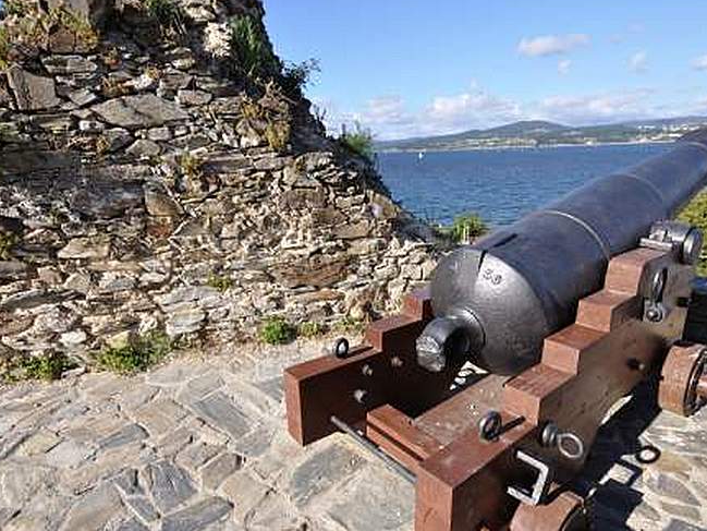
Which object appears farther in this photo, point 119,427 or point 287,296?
point 287,296

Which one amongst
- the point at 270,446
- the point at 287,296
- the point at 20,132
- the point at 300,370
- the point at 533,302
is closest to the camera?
the point at 533,302

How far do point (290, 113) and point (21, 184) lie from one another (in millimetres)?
2583

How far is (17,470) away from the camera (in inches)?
134

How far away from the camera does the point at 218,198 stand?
16.9ft

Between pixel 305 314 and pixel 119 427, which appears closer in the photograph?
pixel 119 427

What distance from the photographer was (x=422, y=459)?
103 inches

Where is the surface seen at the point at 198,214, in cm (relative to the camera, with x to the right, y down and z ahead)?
(-151, -50, 510)

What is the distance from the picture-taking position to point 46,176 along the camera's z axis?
4596 millimetres

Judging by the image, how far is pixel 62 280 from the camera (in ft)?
15.7

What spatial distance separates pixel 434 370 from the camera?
8.24 ft

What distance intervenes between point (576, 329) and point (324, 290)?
3287 mm

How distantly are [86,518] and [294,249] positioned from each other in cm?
311

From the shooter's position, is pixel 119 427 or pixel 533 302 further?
pixel 119 427

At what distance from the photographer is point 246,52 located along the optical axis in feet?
18.5

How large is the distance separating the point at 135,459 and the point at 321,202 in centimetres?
300

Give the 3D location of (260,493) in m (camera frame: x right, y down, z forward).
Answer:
(-0.56, 1.38, 3.09)

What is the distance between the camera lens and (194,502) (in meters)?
3.06

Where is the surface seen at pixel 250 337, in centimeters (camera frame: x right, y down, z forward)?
(-108, 75, 540)

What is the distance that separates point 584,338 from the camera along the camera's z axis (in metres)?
2.61

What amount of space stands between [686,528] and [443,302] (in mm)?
1798

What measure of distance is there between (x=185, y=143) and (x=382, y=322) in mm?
2919

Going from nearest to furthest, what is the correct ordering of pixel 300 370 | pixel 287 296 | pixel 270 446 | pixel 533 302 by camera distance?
pixel 533 302 → pixel 300 370 → pixel 270 446 → pixel 287 296
